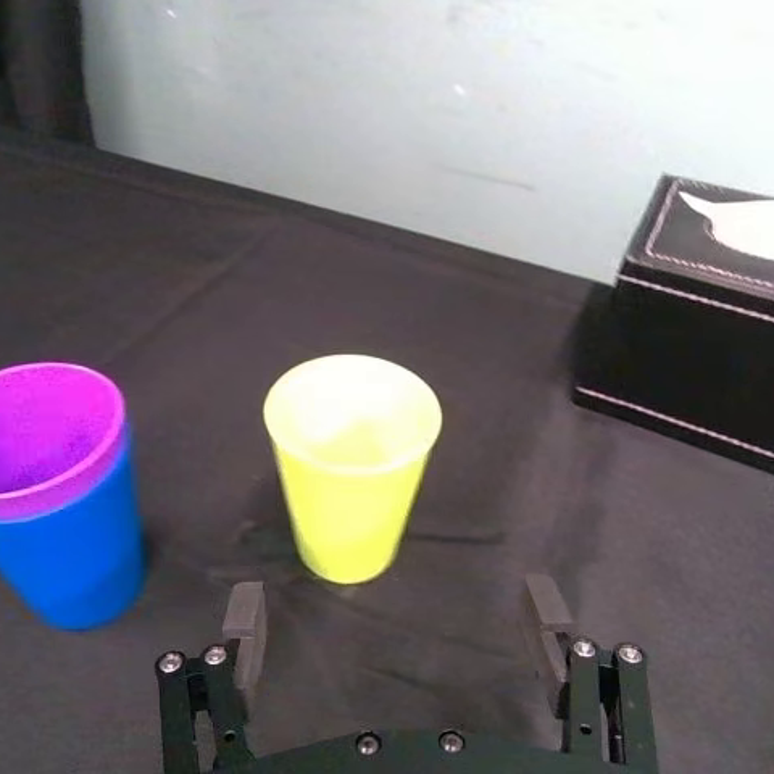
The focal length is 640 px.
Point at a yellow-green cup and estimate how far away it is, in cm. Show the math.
Position in the image: (352, 420)
Edges: (337, 355), (390, 563)
Span in the image = sqrt((390 - 337)**2 + (563 - 355)**2) = 215 px
Actual span ~ 9.1 cm
Depth = focal length * actual span / span in the image = 640 * 9.1 / 215 = 27.1 cm
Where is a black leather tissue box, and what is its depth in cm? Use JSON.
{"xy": [721, 345], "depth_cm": 30.8}
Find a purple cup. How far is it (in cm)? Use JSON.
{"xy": [15, 444], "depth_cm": 24.0}
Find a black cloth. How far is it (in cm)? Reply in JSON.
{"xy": [8, 249], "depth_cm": 47.8}
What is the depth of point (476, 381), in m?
0.38
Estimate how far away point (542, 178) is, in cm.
71.1
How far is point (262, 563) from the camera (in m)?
0.28
